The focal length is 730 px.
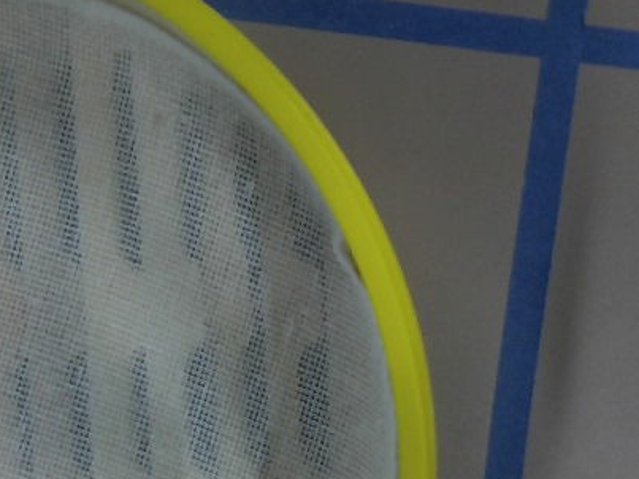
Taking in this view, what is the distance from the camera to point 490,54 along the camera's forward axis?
0.191 meters

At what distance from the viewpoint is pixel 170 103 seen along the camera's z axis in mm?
169

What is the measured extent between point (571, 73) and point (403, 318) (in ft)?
0.310

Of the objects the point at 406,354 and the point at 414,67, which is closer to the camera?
the point at 406,354

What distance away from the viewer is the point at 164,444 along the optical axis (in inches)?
6.67

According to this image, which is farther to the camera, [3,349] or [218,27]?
[3,349]

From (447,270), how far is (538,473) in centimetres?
5.8

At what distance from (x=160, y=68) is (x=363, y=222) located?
0.066 meters

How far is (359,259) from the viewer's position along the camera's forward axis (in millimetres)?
134

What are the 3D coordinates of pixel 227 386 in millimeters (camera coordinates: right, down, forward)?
(-21, 34, 169)

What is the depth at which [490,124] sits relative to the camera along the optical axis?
19.1 centimetres

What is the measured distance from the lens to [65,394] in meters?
0.171

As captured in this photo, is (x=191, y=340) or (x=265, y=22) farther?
(x=265, y=22)

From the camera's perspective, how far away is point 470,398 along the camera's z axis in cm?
19.0

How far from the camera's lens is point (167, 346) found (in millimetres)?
170

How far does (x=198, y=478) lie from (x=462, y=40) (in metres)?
0.127

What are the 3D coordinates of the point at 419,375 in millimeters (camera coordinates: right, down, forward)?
(18, 25, 132)

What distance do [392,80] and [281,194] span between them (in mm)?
49

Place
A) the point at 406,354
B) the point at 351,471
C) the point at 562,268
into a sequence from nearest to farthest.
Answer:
the point at 406,354, the point at 351,471, the point at 562,268

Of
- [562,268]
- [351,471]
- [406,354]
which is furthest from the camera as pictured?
[562,268]

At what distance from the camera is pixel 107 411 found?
0.170m

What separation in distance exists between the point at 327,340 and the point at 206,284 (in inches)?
1.21

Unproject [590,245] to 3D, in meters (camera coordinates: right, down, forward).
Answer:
(0.070, 0.001, 0.189)
